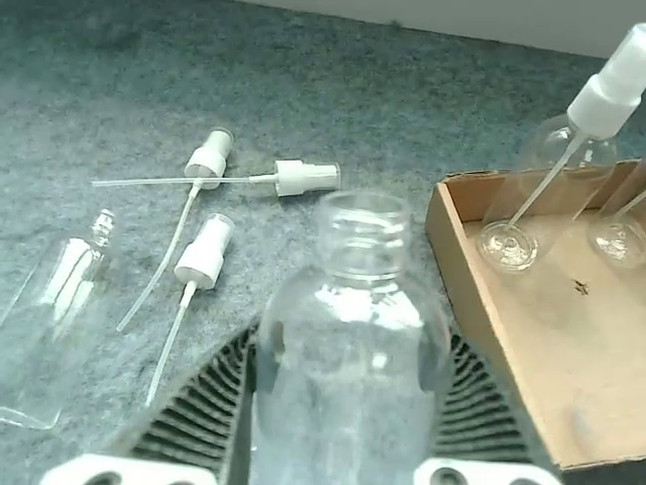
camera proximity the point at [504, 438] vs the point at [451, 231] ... The point at [504, 438].
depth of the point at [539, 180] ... 9 inches.
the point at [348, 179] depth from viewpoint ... 12 inches.
